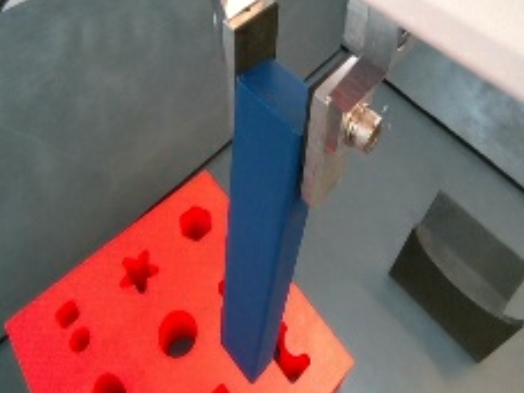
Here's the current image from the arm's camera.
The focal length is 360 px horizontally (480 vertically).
how far away is the red board seen at column 88, row 338 from the small dark grey curved holder seen at column 460, row 270
Tell me briefly.
Just about 42.7 cm.

Width of the small dark grey curved holder greater than 20 cm?
no

The red board or the small dark grey curved holder, farther from camera? Answer in a sentence.
The small dark grey curved holder is more distant.

